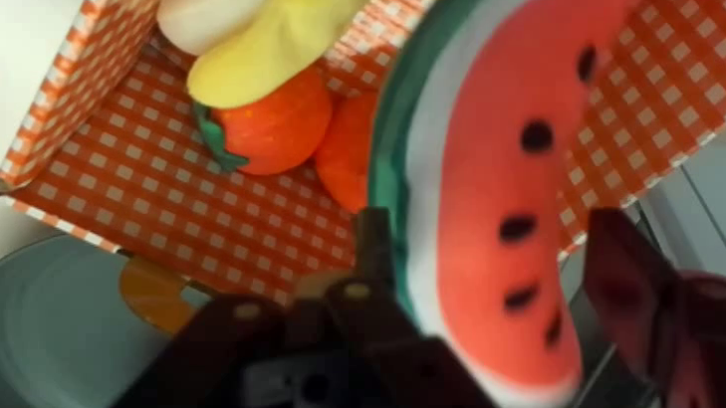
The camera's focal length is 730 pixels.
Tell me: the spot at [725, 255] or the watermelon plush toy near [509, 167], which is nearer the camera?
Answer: the watermelon plush toy near [509, 167]
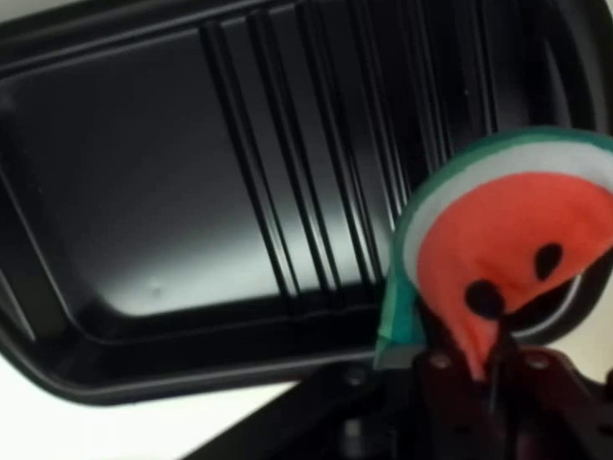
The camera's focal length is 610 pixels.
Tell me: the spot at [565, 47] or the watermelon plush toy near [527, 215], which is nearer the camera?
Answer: the watermelon plush toy near [527, 215]
